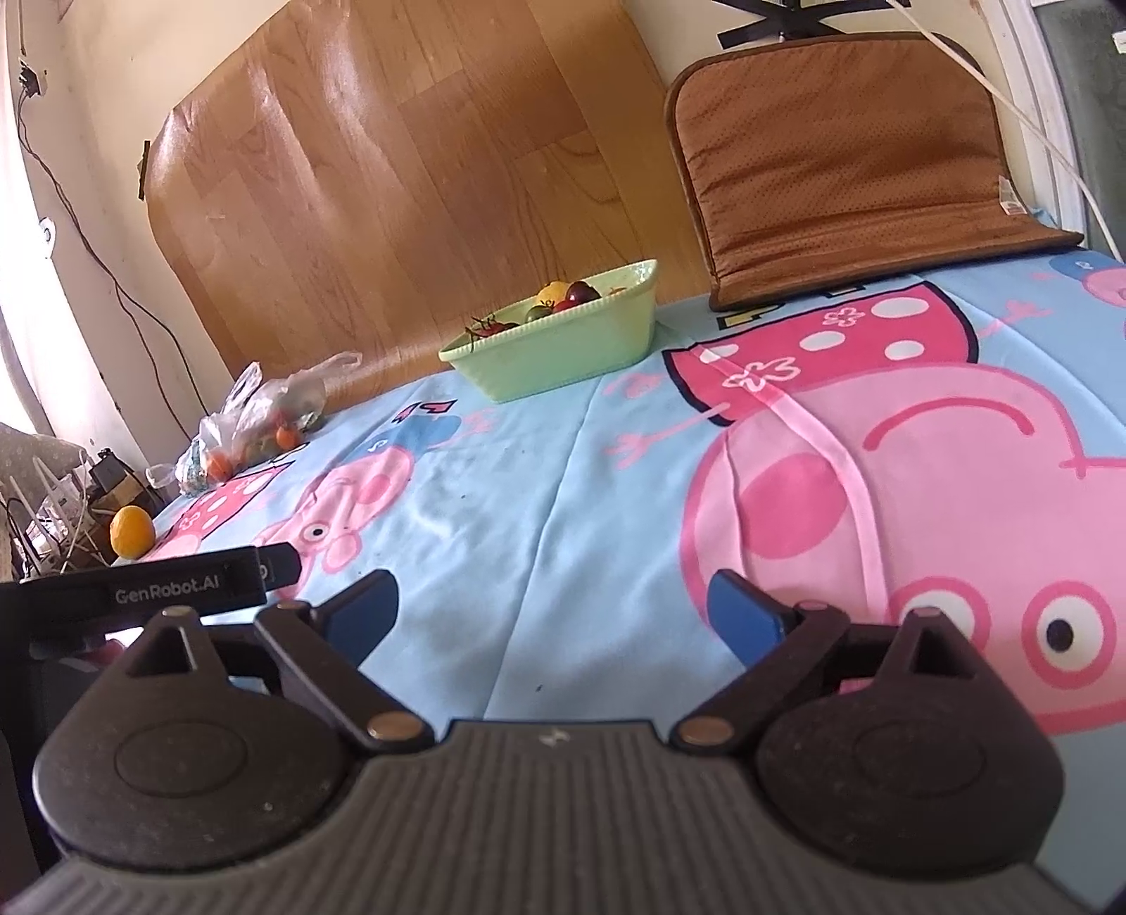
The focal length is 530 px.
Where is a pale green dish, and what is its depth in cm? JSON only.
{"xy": [604, 335], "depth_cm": 35.0}
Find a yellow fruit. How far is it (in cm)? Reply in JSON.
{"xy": [131, 528], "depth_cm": 46.7}
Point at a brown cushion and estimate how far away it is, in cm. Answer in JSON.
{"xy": [834, 160], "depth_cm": 40.0}
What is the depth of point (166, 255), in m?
0.647
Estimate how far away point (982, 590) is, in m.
0.109
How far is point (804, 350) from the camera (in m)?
0.273
